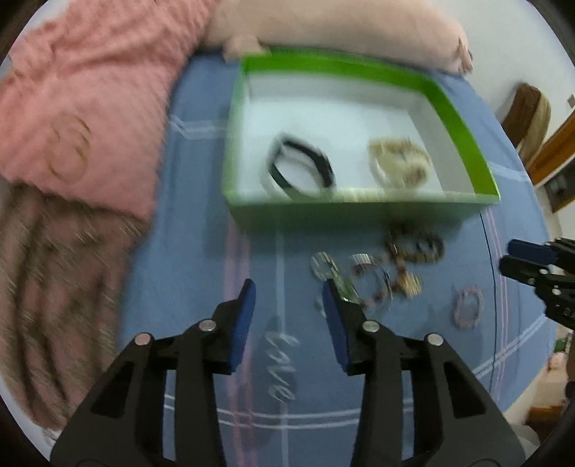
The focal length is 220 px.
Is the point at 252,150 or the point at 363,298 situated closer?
the point at 363,298

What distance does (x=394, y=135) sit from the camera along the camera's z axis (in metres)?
0.26

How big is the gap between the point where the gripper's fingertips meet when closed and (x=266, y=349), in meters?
0.08

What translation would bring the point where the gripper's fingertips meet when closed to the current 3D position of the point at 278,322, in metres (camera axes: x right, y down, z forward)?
(-0.007, 0.043, 0.045)

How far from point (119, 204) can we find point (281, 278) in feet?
0.54

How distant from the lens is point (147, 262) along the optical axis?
7.16 inches

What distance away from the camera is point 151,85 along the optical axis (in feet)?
0.67

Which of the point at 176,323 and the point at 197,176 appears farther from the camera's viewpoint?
the point at 197,176

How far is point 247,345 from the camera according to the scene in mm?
167

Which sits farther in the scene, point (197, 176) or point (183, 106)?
point (183, 106)

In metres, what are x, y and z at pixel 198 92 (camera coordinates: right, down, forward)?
(-0.132, -0.206, 0.265)

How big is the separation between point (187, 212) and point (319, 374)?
0.20 metres

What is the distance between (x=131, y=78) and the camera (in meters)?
0.17

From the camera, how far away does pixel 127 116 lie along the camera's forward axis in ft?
0.52

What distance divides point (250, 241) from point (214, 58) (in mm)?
361

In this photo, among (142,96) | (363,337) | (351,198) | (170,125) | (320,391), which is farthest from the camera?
(170,125)

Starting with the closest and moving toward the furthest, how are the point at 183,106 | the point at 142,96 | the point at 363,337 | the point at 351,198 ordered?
the point at 363,337 < the point at 351,198 < the point at 142,96 < the point at 183,106

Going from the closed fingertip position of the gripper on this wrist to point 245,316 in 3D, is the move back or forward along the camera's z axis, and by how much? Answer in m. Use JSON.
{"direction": "back", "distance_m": 0.038}

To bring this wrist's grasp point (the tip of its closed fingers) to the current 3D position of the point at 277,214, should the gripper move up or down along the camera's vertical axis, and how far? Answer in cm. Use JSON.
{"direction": "up", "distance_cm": 4.5}

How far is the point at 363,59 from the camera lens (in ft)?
1.08

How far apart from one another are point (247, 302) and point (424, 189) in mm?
242

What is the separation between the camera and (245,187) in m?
0.21

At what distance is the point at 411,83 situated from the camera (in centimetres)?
22.4

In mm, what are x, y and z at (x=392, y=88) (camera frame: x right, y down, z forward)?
(148, -199, 237)

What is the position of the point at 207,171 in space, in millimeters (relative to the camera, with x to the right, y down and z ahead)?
(-85, -62, 220)

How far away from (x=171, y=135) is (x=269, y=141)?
0.12 metres

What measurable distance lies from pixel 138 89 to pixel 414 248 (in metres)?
0.37
